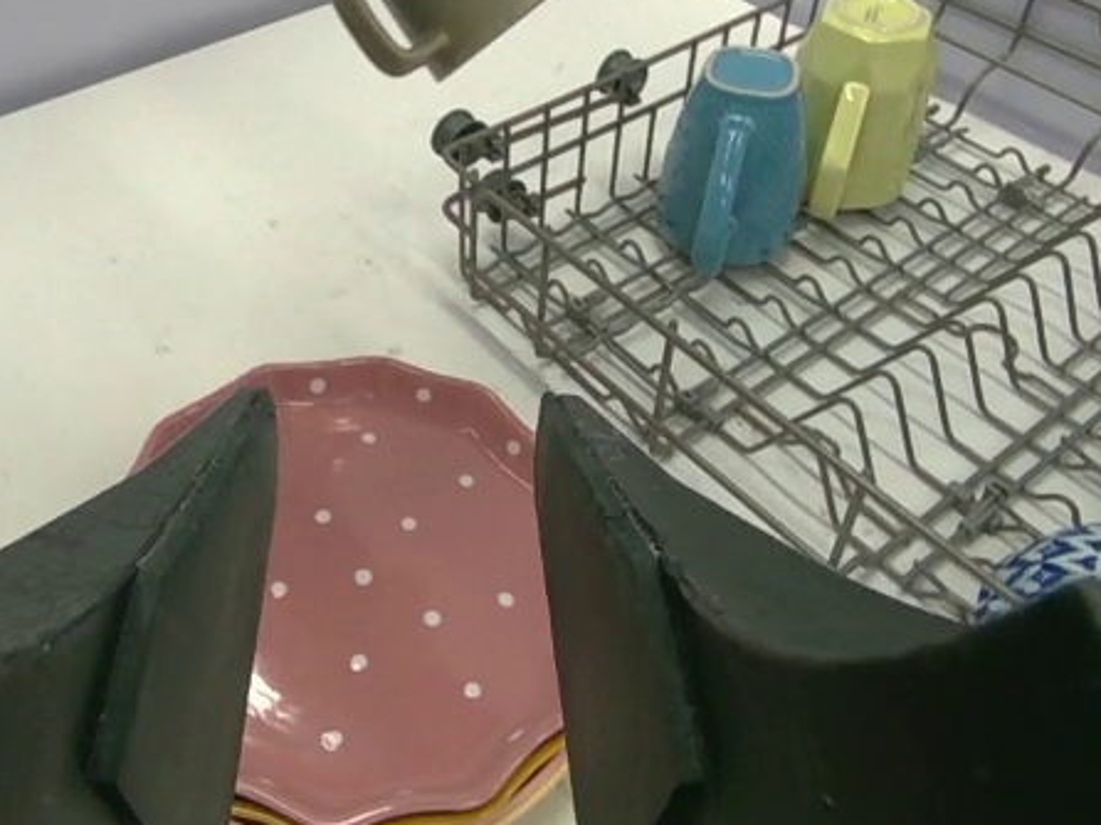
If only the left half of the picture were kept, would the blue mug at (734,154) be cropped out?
yes
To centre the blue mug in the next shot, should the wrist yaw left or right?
right
